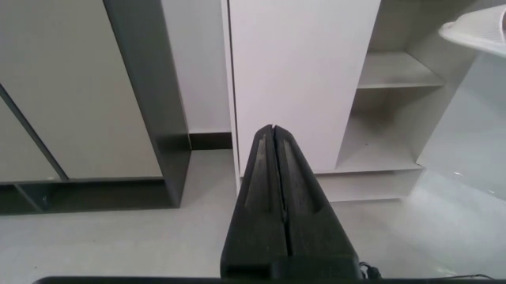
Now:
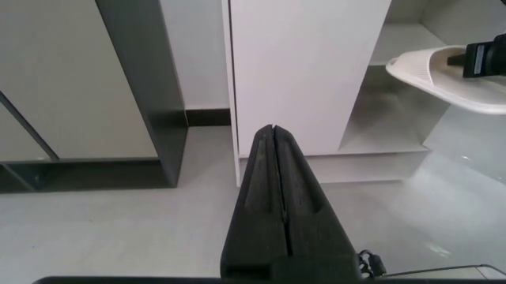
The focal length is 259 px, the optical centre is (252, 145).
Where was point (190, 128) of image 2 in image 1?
[193, 152]
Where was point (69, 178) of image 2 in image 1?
[76, 199]
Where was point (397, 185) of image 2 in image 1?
[396, 204]
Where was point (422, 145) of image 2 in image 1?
[416, 163]
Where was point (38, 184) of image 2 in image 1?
[45, 205]
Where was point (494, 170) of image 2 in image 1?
[486, 185]
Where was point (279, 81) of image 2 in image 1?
[276, 102]
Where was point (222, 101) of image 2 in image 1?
[224, 125]
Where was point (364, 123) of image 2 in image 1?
[359, 142]
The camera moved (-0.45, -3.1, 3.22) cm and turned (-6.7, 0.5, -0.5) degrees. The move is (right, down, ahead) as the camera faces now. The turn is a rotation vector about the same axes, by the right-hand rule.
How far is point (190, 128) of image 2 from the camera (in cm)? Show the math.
Match in image 1: (193, 152)
Lens distortion: small
With the camera's turn undone = (193, 152) rotated by (6.7, -0.5, 0.5) degrees = (190, 121)
Shift in y = 121 - 128 = -7 px, too small to triangulate
Depth ~ 96.9 cm
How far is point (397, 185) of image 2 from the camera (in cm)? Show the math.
Match in image 1: (396, 204)
Lens distortion: small
With the camera's turn undone = (396, 204) rotated by (6.7, -0.5, 0.5) degrees = (390, 174)
Shift in y = 174 - 185 = -11 px
Pixels from centre = 174 - 145 = 29 px
Depth = (focal length * move down - pixels from centre * move ahead) / shift = (259 * (-3.1) - 29 * 3.22) / (-11) = (-802.9 - 93.38) / (-11) = -896.28 / (-11) = 81.5 cm
